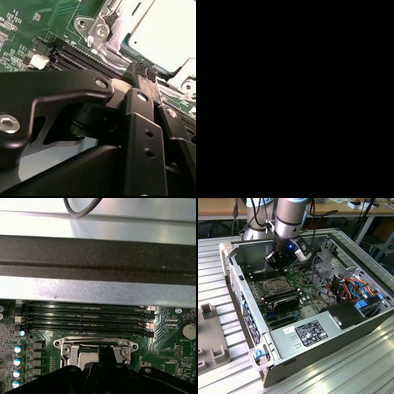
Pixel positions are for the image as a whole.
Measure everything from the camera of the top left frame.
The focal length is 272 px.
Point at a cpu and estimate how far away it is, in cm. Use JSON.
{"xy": [175, 27], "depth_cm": 16.3}
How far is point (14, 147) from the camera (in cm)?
7.2
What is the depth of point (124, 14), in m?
0.16
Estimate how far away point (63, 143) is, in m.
0.11
